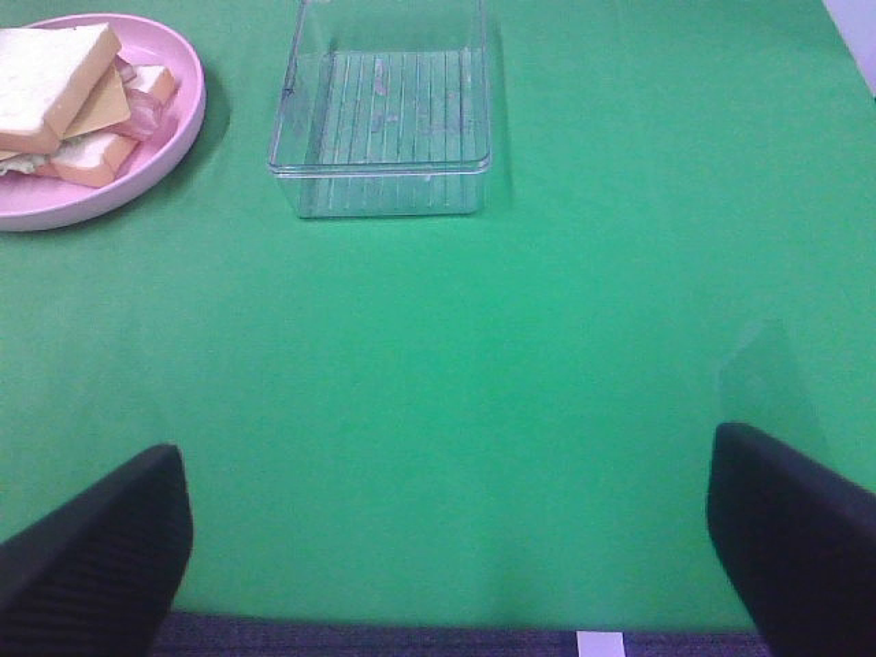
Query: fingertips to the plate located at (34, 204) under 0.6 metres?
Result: yes
